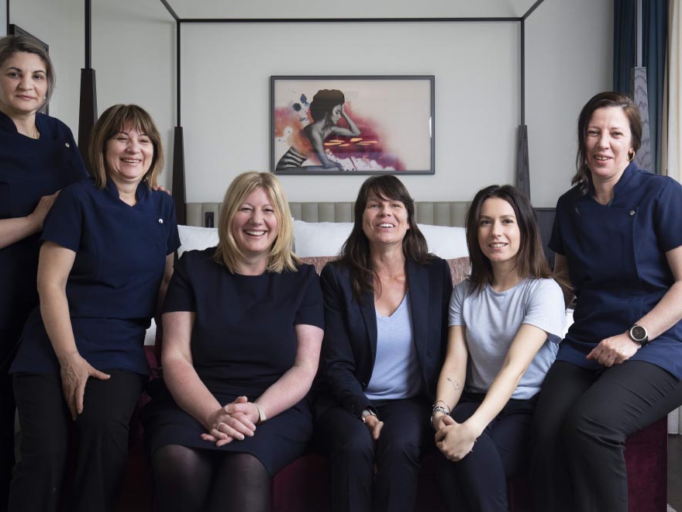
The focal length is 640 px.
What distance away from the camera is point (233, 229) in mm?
1944

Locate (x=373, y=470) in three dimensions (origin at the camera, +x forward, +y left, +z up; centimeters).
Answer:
(167, -8, -56)

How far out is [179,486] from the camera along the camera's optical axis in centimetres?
159

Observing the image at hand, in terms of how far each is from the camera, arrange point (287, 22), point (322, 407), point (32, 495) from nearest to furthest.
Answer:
point (32, 495), point (322, 407), point (287, 22)

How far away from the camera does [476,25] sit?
416cm

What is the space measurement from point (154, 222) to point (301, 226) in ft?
5.17

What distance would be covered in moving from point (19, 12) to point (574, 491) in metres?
3.63

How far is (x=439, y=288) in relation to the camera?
2.04m

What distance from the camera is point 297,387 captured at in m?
1.82

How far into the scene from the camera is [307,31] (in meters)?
4.18

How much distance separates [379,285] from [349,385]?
34 cm

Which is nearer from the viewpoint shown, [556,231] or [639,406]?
[639,406]

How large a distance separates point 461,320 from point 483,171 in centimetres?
243

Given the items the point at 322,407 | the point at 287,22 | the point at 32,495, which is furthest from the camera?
the point at 287,22

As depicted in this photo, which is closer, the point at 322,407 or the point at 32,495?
the point at 32,495

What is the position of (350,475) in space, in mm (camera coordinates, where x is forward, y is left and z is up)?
(1626, -24, -557)

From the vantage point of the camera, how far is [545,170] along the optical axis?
13.9ft

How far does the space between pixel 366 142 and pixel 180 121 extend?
4.02 ft

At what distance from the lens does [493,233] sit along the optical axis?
1913 mm

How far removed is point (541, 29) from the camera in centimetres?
421

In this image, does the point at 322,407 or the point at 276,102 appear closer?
the point at 322,407

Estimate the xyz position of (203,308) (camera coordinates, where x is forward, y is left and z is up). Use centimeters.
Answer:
(188, 40, -15)

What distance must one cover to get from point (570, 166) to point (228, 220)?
117 inches
